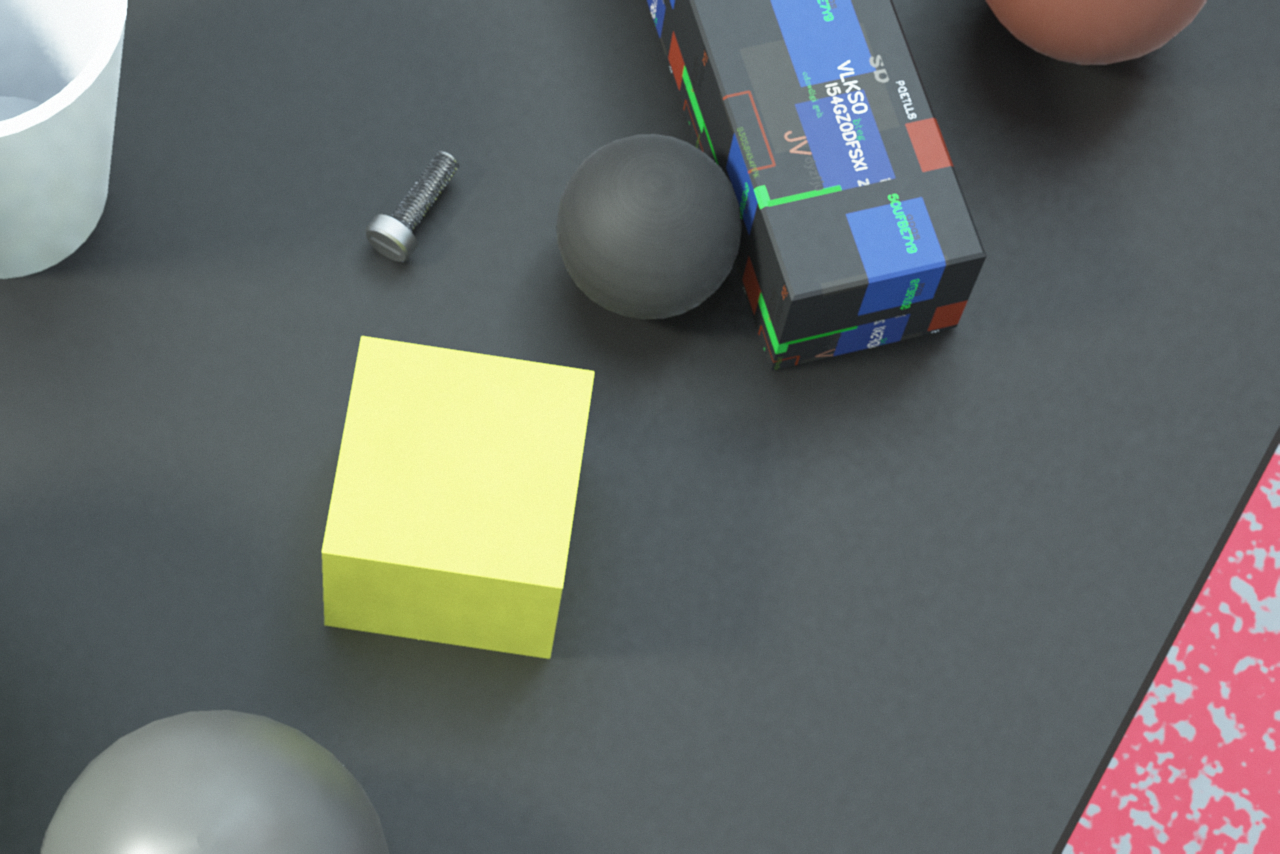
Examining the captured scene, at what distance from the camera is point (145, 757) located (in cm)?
55.1

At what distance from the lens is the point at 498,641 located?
0.622 meters

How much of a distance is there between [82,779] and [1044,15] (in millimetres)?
268

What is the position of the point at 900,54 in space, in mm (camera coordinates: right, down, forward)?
(56, -81, 650)

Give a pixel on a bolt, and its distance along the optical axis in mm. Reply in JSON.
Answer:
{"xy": [411, 211], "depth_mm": 657}

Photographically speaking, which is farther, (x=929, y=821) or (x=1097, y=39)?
(x=1097, y=39)

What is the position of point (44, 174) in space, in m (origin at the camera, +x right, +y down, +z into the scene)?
(-0.120, -0.051, 0.604)

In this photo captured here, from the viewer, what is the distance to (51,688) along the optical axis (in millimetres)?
616

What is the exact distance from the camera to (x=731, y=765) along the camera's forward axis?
2.039ft

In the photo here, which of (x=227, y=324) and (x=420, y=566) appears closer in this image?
(x=420, y=566)

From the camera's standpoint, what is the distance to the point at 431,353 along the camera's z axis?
60.6cm

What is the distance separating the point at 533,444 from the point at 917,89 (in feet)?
0.396

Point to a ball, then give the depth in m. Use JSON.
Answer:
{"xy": [648, 226], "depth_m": 0.627}

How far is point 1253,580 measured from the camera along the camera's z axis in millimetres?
1380

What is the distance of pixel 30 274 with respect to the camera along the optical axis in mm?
652

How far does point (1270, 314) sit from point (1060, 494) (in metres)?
0.068

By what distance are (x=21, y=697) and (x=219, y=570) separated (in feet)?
0.158

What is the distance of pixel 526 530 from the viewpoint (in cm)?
59.3

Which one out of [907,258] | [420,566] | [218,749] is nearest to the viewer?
[218,749]
